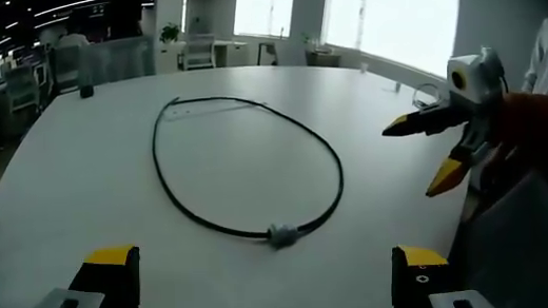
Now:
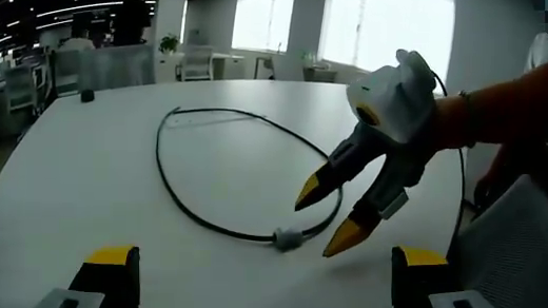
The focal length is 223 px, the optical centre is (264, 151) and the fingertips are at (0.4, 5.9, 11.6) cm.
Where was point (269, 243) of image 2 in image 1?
[263, 239]
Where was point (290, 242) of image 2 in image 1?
[285, 238]
